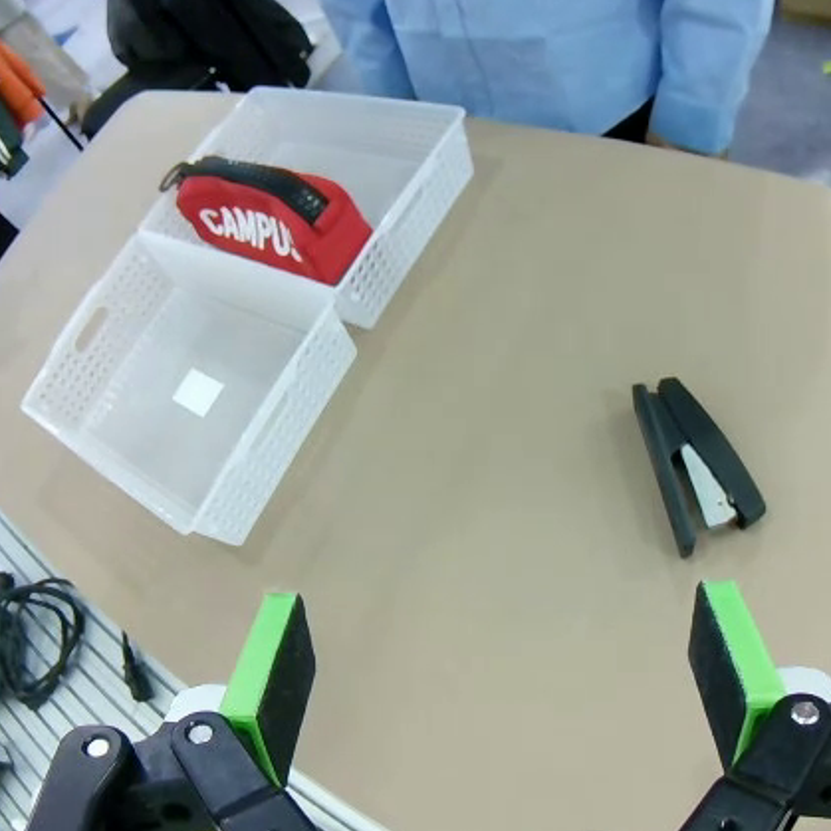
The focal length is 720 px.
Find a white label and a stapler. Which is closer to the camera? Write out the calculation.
White label: pixel (197, 395), depth ≈ 63.4 cm
Stapler: pixel (685, 445), depth ≈ 46.5 cm
Comparison: 46.5 < 63.4
Closer to the camera: stapler
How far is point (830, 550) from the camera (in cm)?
42.9
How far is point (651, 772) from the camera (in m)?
0.397
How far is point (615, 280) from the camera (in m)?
0.568
